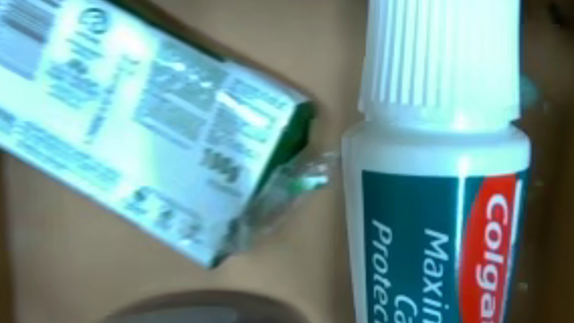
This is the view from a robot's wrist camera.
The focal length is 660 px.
(1) Distance of the surface at [231, 225] from the lens?
1. 3.5 inches
2. 7.5 inches
3. 16.2 inches
Solution: 2. 7.5 inches
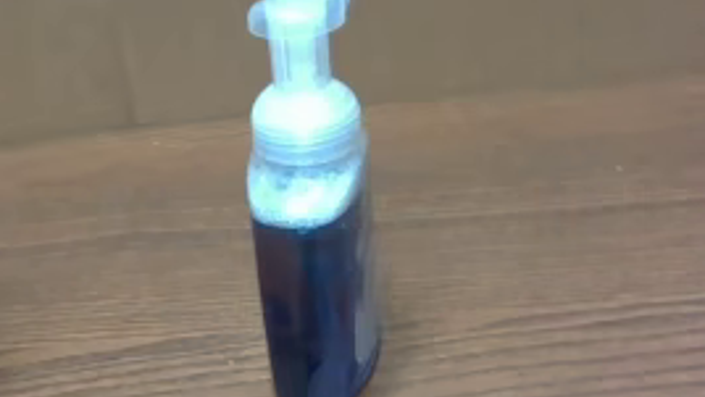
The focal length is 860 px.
(2) Distance of the surface at [535, 180] from the lens?
1. 10.3 inches
2. 41.8 inches
3. 20.8 inches
Solution: 3. 20.8 inches
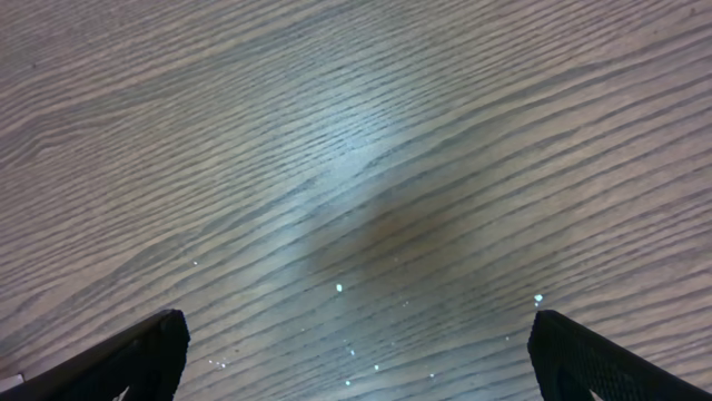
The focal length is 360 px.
(3) Distance of the surface at [468, 38] from the lens?
1. 16.3 inches
2. 8.1 inches
3. 11.5 inches
4. 23.0 inches
Solution: 2. 8.1 inches
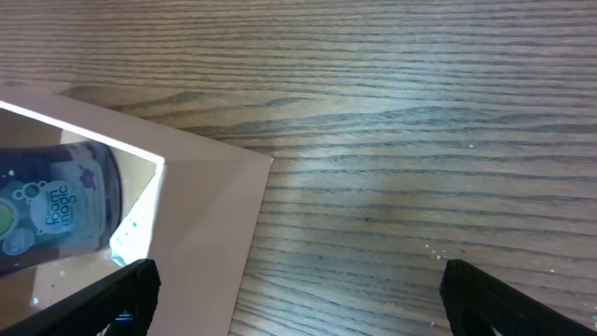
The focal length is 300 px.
(4) Distance of the surface at [436, 58] from the lens?
1. 3.5 inches
2. 6.8 inches
3. 13.1 inches
4. 1.8 inches
Solution: 2. 6.8 inches
